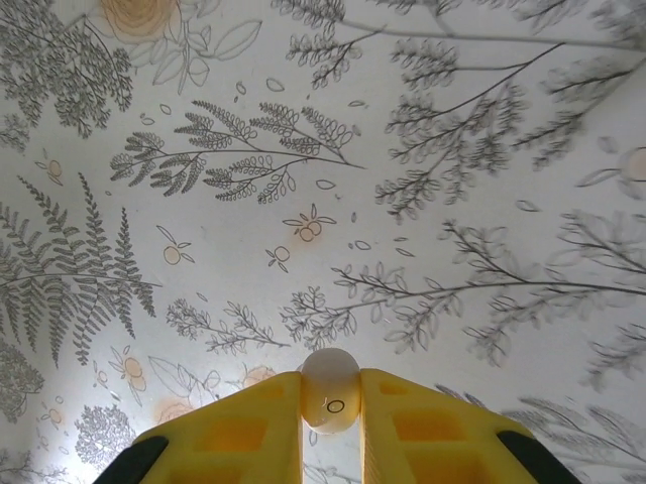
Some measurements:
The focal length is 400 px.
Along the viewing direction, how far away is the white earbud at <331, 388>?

8.7cm

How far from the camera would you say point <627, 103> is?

9.7cm

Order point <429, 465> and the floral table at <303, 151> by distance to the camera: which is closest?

point <429, 465>

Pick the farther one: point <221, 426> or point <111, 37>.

point <111, 37>

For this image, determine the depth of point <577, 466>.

12.0cm

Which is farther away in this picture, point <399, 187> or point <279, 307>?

point <279, 307>

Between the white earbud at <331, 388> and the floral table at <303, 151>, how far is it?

7.7cm

